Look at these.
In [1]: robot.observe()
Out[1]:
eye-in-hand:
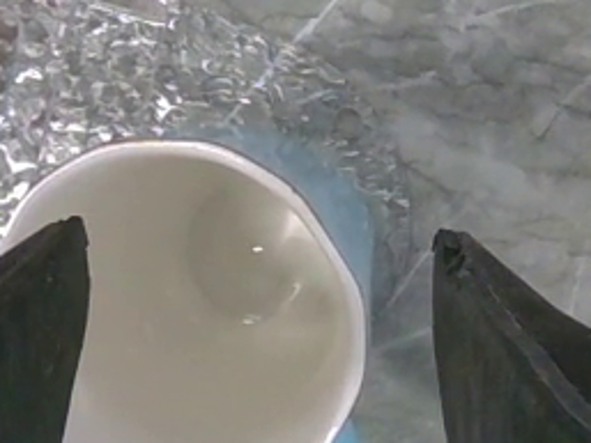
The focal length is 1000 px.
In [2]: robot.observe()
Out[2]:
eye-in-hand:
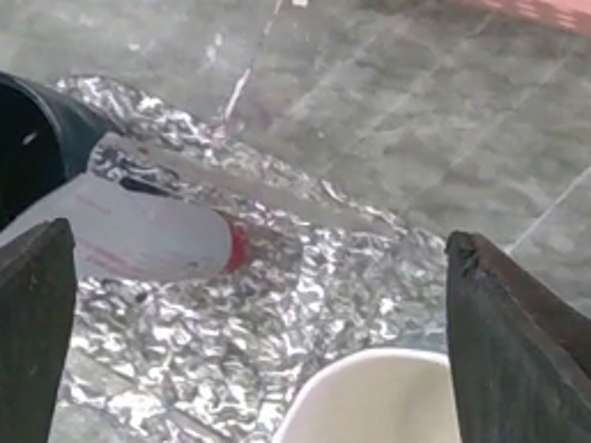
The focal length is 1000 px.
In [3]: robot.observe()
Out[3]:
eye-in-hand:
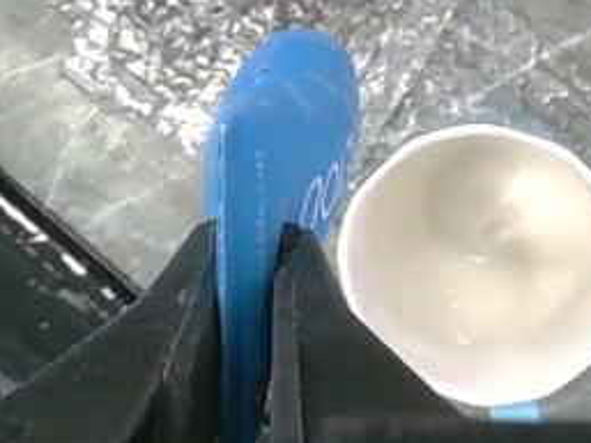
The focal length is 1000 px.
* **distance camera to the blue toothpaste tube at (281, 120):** 0.130 metres
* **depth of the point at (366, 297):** 0.300 metres
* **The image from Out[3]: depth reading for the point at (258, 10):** 0.389 metres
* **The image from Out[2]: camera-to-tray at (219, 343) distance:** 0.440 metres
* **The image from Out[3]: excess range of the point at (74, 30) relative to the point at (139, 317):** 0.308 metres
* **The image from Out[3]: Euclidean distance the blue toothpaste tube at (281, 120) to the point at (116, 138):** 0.299 metres
